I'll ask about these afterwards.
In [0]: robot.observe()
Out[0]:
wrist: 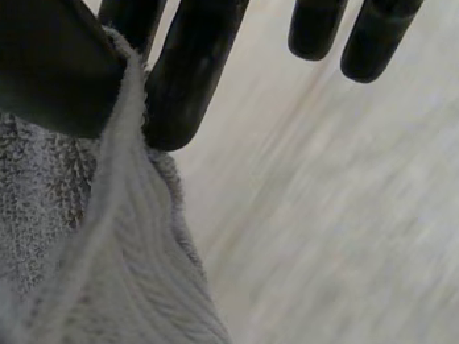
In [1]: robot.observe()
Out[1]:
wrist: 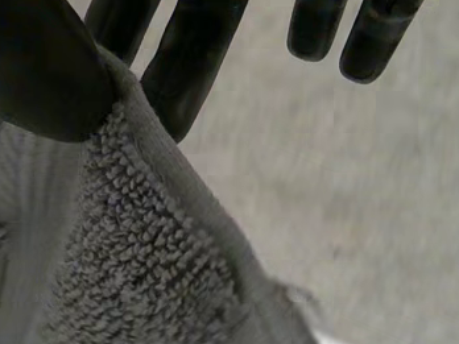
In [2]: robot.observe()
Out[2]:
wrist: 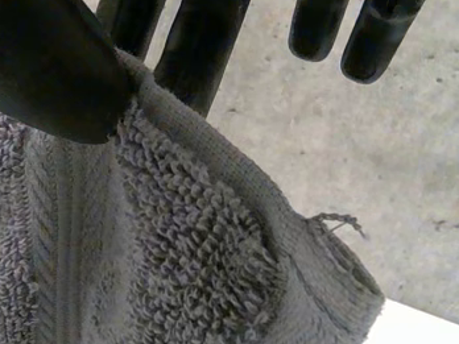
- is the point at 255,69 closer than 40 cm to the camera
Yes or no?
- no
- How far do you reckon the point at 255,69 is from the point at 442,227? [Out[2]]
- The point at 255,69 and the point at 442,227 sit about 29.3 cm from each other.
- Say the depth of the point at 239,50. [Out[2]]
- In camera coordinates, the point at 239,50 has a depth of 68.0 cm.
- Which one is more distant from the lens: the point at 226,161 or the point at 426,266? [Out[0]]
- Of the point at 226,161 and the point at 426,266, the more distant from the viewpoint is the point at 226,161.
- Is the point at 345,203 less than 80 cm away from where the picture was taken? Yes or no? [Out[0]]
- yes
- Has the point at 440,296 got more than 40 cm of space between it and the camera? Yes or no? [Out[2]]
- yes
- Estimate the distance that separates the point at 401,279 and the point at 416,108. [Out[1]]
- The distance separating the point at 401,279 and the point at 416,108 is roughly 20.1 cm.
